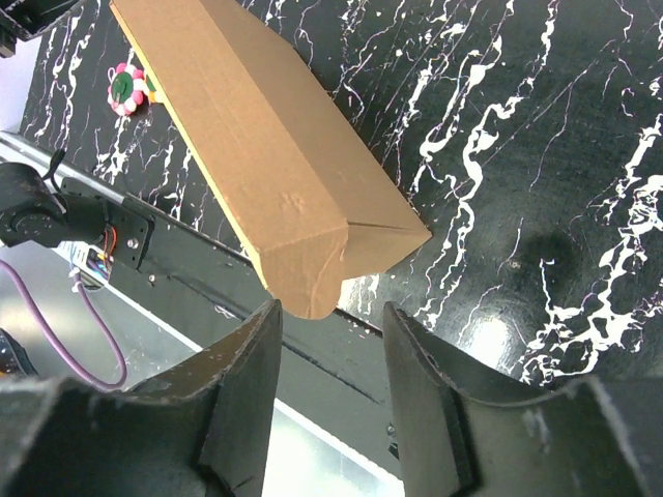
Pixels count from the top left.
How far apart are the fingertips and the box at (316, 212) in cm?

7.6 cm away.

